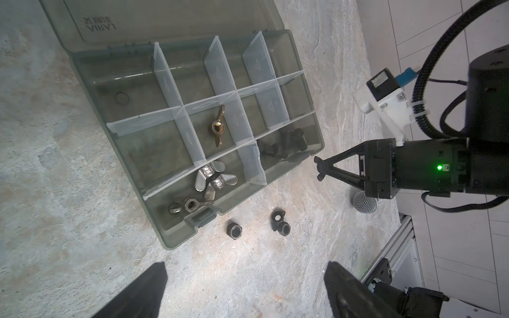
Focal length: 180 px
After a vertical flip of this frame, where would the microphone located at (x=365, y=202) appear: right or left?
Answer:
right
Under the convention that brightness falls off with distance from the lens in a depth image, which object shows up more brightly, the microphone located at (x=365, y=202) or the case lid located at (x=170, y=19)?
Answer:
the case lid
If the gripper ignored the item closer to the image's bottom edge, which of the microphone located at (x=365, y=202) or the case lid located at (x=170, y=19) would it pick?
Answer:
the case lid
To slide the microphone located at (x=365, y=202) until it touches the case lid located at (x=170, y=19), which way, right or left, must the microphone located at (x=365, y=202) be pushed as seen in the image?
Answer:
left
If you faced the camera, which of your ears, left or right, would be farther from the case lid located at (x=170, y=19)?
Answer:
left
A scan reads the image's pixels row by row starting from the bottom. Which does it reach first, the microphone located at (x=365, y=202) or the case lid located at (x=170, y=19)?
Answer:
the microphone
